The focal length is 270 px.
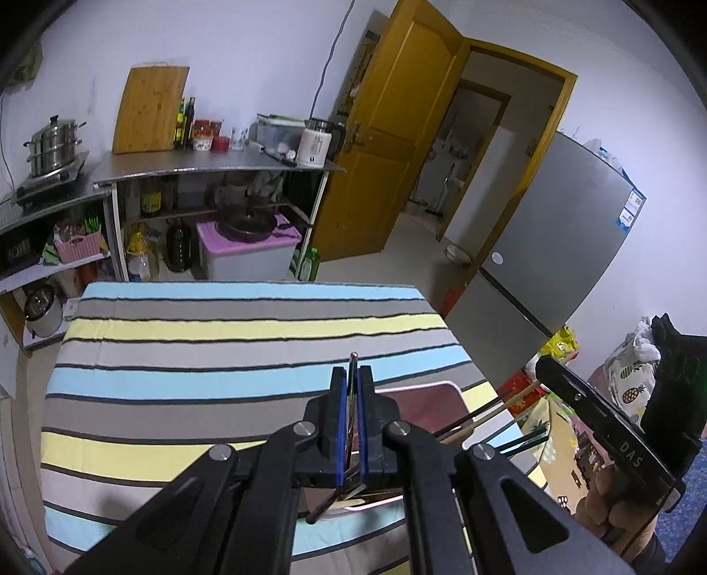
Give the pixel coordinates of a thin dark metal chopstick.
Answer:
[353,359]

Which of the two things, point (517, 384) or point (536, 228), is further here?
point (517, 384)

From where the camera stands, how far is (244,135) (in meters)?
1.180

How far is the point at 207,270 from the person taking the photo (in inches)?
47.64

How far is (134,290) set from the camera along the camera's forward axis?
1.234 ft

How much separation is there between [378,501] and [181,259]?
155.7 centimetres

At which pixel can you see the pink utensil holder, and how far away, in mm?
(435, 398), 270 mm

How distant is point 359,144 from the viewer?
134.6 cm

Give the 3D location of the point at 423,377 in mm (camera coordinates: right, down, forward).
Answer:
(126, 124, 438)

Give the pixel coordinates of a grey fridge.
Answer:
(565, 247)

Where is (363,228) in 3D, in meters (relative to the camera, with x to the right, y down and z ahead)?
(0.097, -0.549, 1.931)

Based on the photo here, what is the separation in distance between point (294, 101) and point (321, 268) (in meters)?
1.114

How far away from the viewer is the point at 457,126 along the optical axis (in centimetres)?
300.4

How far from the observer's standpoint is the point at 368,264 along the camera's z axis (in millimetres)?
2092

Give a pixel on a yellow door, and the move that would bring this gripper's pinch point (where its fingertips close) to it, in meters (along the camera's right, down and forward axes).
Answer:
(397, 146), offset (0.314, -1.058, 1.411)

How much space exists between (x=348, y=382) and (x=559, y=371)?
0.140 meters

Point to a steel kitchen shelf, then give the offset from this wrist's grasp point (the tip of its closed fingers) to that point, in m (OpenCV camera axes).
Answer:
[212,166], offset (-0.538, -0.575, 0.738)

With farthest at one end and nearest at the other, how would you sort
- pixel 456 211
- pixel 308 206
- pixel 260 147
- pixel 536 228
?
pixel 456 211, pixel 308 206, pixel 260 147, pixel 536 228

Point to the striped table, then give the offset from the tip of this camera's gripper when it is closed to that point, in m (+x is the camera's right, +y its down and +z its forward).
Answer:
[220,354], offset (-0.182, 0.036, 0.220)

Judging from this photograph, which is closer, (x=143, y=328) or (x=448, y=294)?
(x=143, y=328)

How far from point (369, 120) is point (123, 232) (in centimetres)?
141.9

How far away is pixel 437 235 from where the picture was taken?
3105mm

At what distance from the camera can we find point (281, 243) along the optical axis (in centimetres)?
135.3
